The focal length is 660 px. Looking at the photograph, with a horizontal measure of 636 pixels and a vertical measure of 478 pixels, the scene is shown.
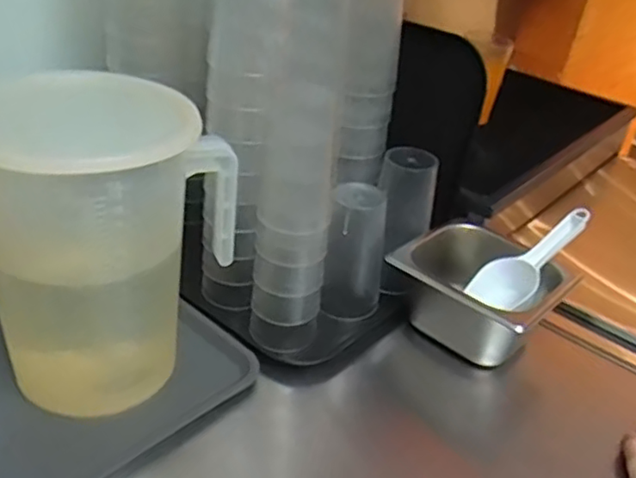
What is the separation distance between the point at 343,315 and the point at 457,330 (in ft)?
0.44

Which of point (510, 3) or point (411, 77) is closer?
point (411, 77)

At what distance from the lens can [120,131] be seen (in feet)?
1.82

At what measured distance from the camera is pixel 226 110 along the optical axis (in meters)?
0.65

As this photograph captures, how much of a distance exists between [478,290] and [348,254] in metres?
0.18

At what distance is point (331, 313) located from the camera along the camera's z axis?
2.533ft

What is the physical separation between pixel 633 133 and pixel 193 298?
2374 millimetres

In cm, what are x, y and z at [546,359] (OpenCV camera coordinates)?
(28.4, 15.0, 82.6)

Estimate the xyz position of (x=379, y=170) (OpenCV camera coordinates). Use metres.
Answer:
(0.073, -0.081, 0.769)

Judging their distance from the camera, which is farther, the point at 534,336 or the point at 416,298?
the point at 534,336

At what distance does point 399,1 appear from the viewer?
0.69 meters

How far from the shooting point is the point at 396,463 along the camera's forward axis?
0.86m

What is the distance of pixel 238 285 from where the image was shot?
0.75 metres

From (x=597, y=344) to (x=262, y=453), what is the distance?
1.461 feet

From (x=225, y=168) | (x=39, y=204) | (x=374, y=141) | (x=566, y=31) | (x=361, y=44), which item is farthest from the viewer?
(x=566, y=31)

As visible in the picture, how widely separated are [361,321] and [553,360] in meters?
0.24

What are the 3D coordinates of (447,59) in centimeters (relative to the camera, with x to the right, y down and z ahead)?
(14.2, -19.6, 71.7)

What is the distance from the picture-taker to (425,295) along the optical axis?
0.73 m

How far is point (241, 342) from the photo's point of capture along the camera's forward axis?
0.70m

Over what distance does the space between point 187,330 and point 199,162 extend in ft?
0.66

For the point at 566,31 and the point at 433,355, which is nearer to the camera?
the point at 433,355

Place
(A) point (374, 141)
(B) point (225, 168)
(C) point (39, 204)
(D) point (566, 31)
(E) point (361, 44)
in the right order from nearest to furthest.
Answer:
(C) point (39, 204) → (B) point (225, 168) → (E) point (361, 44) → (A) point (374, 141) → (D) point (566, 31)

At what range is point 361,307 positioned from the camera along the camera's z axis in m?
0.79
